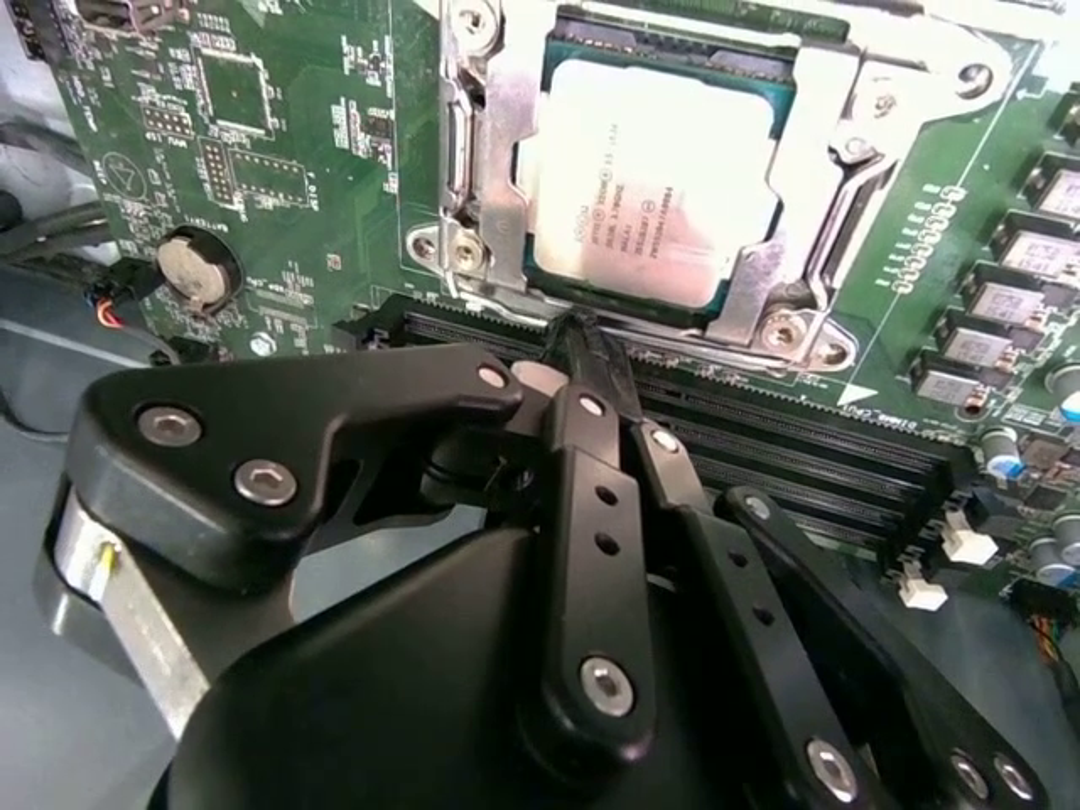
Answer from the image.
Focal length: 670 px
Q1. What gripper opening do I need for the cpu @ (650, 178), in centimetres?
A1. That'd be about 4.5 centimetres.

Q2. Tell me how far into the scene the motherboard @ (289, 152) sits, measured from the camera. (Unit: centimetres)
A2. I'd say 15.3 centimetres.

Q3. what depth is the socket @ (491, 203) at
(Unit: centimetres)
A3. The depth is 13.8 centimetres.

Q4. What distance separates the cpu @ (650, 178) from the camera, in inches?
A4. I'd estimate 4.9 inches.

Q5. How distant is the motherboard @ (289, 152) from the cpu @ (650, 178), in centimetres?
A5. I get 8.5 centimetres.

